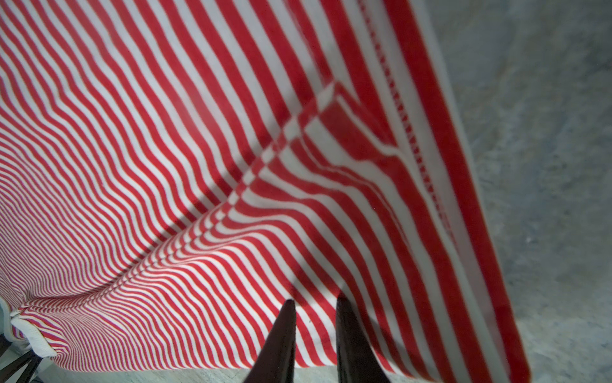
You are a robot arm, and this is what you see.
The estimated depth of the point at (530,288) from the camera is 6.6 centimeters.
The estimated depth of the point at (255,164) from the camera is 8.2 centimeters.
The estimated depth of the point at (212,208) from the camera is 10.0 centimeters.
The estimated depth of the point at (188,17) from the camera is 7.0 centimeters.
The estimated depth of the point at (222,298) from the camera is 12.2 centimeters.
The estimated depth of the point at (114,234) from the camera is 13.7 centimeters.
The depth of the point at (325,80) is 6.3 centimeters.
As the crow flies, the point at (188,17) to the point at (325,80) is 5.1 centimeters.
